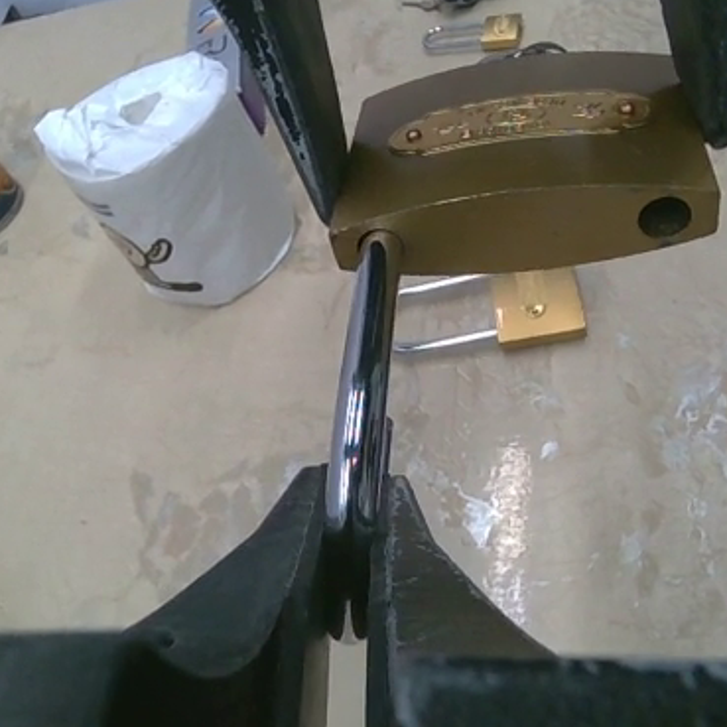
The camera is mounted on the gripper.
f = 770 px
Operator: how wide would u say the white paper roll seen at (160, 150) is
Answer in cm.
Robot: 10.1
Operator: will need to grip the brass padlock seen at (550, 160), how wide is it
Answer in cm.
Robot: 6.4
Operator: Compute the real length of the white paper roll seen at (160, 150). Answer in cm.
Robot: 14.3
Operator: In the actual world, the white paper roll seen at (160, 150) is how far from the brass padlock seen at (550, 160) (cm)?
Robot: 31.5
